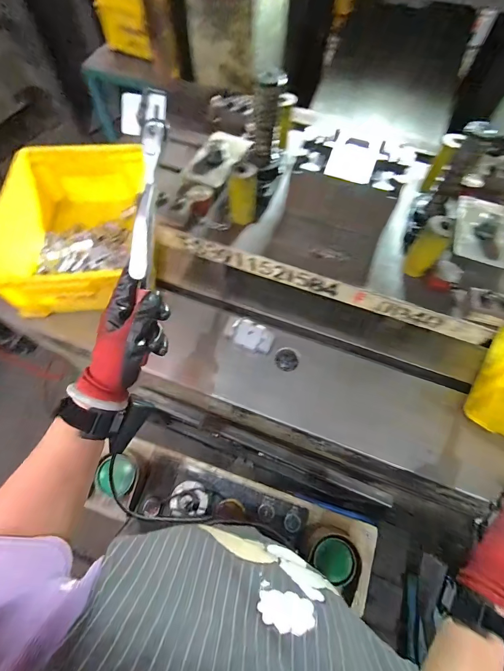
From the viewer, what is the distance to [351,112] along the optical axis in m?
1.07

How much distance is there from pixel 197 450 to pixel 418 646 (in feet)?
3.44

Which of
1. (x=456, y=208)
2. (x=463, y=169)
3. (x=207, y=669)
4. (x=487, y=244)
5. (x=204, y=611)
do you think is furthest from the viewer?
(x=456, y=208)

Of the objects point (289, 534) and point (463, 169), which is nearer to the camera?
point (463, 169)

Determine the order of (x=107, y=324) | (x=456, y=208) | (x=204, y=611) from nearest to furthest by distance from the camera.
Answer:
(x=204, y=611), (x=107, y=324), (x=456, y=208)

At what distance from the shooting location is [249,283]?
69.5cm

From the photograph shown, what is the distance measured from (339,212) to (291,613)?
511 mm

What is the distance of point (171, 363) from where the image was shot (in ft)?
1.96

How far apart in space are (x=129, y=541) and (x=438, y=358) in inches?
24.12

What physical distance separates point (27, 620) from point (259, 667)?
14.8cm

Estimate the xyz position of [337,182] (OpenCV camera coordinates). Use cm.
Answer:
(13.5, -24.2, 50.6)

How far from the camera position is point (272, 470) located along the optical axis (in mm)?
1325

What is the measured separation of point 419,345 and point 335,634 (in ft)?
1.69

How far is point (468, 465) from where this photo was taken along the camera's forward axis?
518mm

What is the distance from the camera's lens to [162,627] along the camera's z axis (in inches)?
8.39

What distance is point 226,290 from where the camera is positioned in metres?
0.70

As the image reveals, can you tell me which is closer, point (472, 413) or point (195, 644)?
point (195, 644)

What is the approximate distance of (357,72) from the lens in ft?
3.77

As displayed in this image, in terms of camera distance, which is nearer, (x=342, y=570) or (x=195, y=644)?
(x=195, y=644)

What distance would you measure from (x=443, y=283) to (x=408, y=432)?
0.25m

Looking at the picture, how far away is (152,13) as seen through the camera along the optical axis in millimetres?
992

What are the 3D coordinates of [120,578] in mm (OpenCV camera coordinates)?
(-97, 180, 236)

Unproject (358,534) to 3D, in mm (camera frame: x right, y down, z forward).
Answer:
(195, 364, 583)
